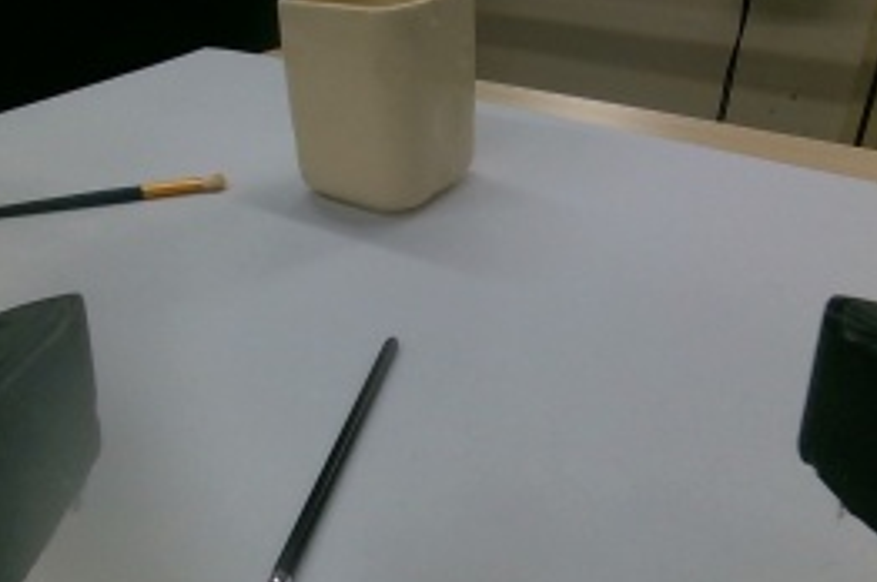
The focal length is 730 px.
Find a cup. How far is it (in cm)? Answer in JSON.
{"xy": [379, 25], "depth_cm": 33.3}
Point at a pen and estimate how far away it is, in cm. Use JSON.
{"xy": [185, 185], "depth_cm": 43.4}
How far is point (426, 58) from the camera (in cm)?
35.2
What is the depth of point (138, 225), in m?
0.402
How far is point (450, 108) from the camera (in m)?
0.379
